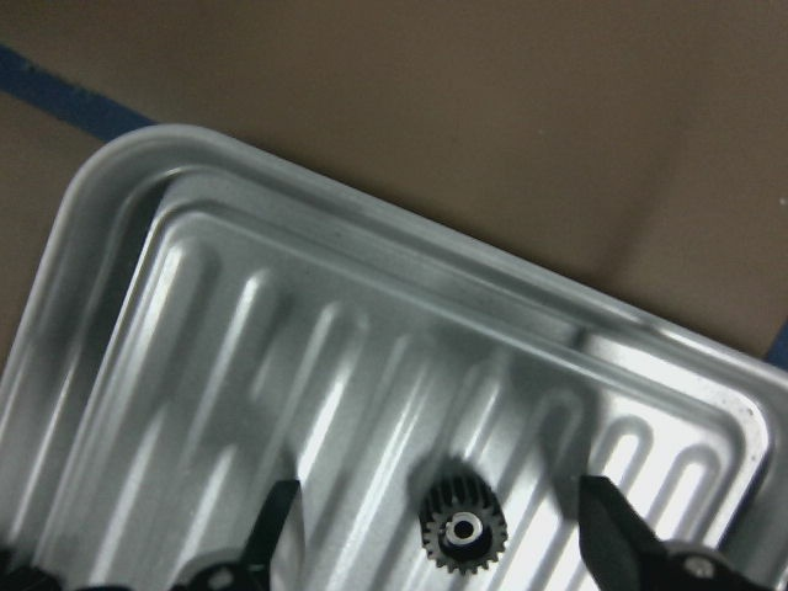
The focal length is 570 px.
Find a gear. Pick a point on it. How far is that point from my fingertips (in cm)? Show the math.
Where the fingertips would meet: pixel (438, 501), depth ≈ 16.0 cm
Gear: pixel (463, 523), depth ≈ 14.5 cm
Forward = object depth - fingertip depth = 14.5 - 16.0 = -1.5 cm
Right of the fingertips ≈ 0.5 cm
Down from the fingertips ≈ 0.0 cm
Distance = √(forward² + right² + down²) = √((-1.5)² + 0.5² + 0.0²) = 1.6 cm
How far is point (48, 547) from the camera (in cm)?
15.3
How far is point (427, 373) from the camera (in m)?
0.15
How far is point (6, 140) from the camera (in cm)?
14.3
